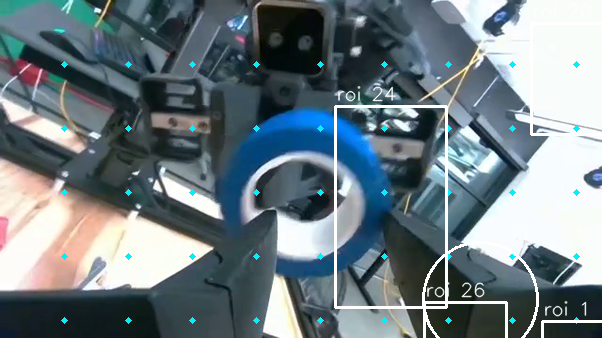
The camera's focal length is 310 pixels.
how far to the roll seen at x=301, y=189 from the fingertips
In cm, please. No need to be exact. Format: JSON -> {"value_cm": 4}
